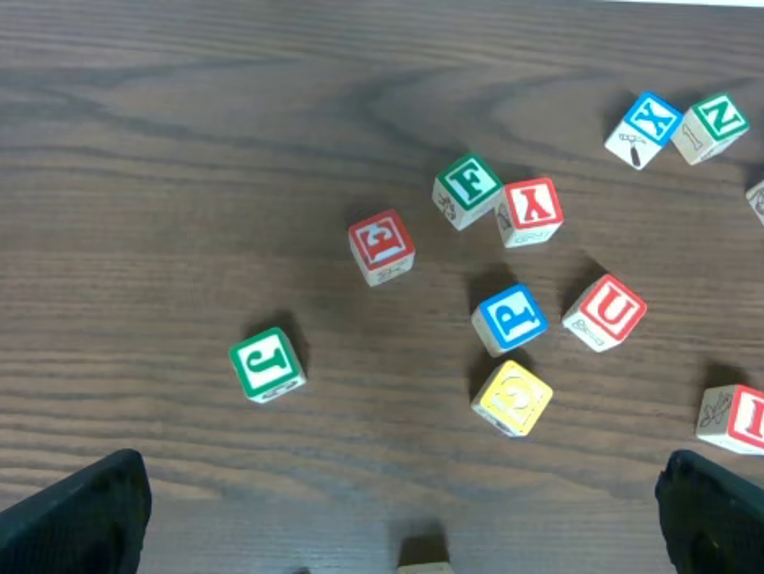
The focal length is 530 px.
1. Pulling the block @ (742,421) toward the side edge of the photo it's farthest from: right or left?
Left.
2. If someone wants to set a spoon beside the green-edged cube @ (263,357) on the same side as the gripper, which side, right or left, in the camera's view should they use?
Right.
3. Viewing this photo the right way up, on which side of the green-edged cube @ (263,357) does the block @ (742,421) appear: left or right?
Right.
